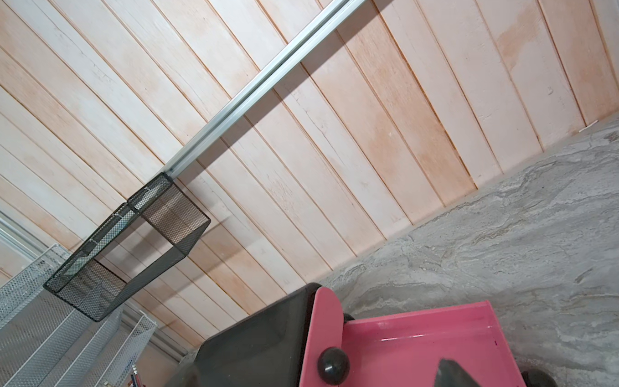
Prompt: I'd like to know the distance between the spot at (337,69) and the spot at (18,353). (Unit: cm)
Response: roughly 79.7 cm

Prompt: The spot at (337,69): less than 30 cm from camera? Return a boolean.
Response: false

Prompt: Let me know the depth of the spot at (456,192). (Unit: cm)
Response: roughly 58.5 cm

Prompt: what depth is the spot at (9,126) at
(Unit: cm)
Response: roughly 67.0 cm

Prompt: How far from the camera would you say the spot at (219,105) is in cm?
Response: roughly 59.7 cm

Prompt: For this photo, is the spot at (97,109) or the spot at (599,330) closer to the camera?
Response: the spot at (599,330)

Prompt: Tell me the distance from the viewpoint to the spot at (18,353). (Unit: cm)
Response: roughly 61.2 cm

